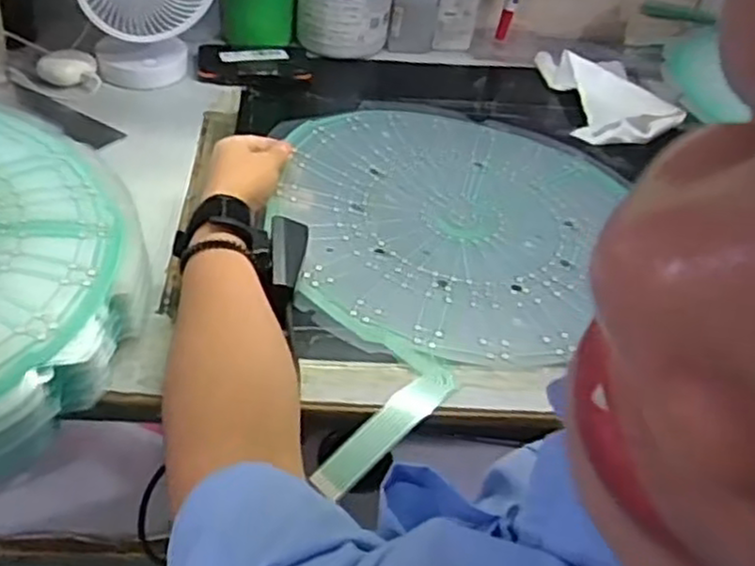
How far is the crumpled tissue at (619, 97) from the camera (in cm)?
83.0
